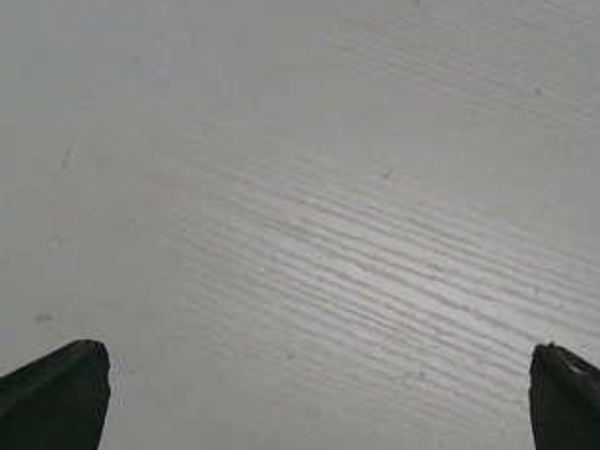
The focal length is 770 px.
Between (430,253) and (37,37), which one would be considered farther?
(37,37)

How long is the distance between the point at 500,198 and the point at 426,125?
4.3 cm

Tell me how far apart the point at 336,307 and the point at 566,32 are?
15.7 cm

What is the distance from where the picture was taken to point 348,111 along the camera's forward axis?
31.5cm

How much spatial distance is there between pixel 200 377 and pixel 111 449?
0.041 meters

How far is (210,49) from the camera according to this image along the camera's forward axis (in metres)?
0.321

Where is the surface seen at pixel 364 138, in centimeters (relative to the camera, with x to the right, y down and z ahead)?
(2.6, -3.5, 31.2)

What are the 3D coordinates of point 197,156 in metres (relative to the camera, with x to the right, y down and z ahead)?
(-0.040, -0.027, 0.308)

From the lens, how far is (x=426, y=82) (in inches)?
12.60

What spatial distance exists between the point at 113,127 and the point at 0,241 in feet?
0.203

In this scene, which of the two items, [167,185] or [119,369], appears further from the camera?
[167,185]

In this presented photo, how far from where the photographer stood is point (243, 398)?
0.928 ft

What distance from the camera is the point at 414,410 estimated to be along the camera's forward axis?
0.929ft

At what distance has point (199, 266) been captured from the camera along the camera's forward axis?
29.6cm

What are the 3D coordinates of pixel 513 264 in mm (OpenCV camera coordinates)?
(85, 16, 300)

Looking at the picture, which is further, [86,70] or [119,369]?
[86,70]

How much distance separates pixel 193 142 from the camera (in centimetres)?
31.0

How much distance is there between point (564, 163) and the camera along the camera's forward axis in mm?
312

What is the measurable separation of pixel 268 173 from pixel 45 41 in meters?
0.107

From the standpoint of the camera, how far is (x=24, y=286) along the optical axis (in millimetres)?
292

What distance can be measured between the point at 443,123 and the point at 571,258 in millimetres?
76
